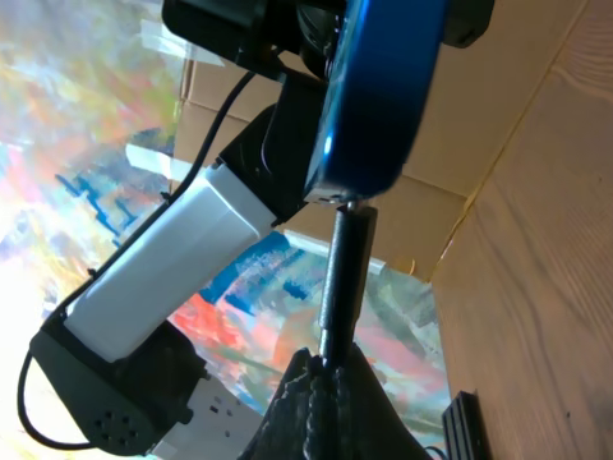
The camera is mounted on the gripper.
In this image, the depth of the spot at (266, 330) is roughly 43.5 inches.
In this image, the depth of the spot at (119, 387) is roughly 12.1 inches.
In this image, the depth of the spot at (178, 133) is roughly 33.2 inches.
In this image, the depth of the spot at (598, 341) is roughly 15.0 inches.
